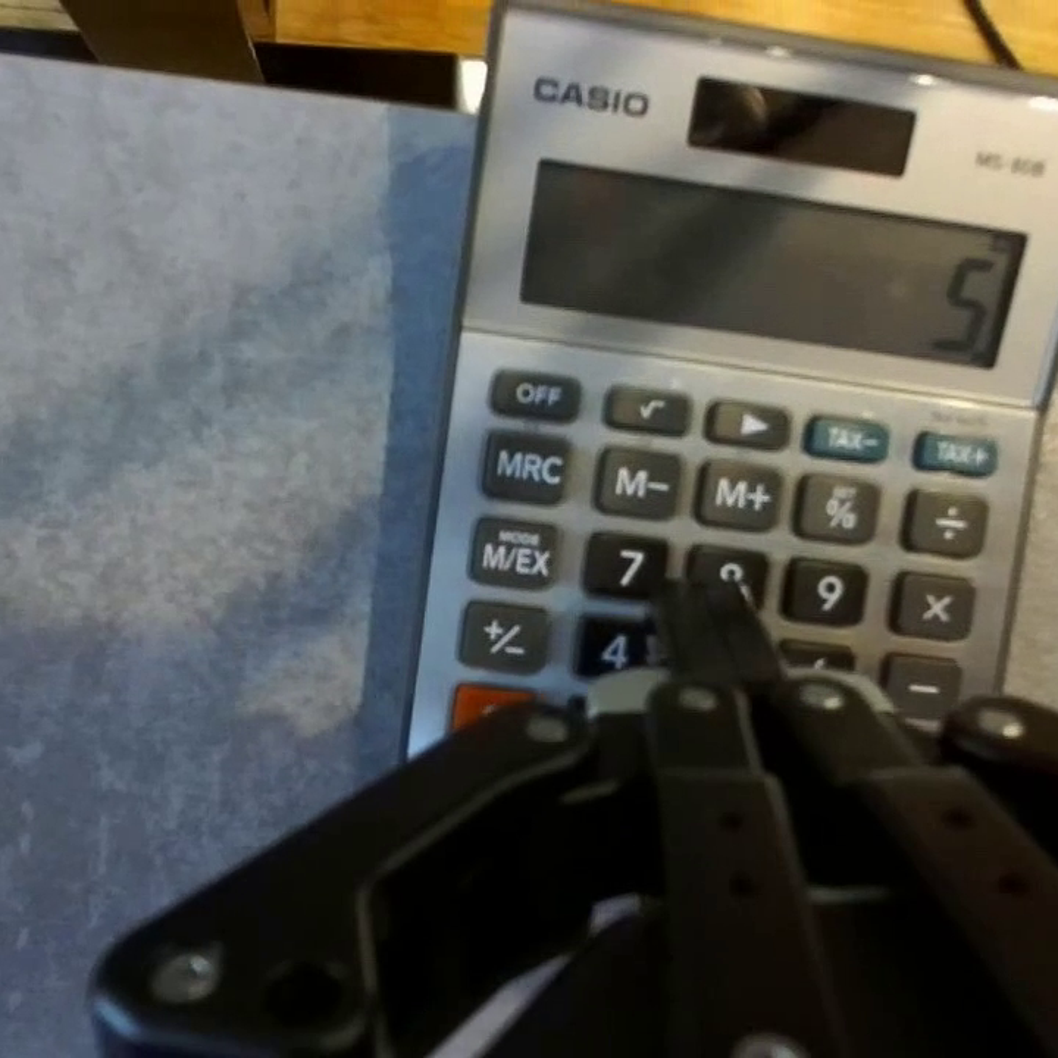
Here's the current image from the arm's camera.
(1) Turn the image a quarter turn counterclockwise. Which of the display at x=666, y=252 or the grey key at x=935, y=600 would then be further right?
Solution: the grey key
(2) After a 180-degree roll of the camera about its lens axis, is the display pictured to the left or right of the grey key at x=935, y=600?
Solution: right
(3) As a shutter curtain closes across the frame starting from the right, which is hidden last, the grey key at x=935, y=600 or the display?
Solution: the display
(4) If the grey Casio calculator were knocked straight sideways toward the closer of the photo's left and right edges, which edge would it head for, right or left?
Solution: right
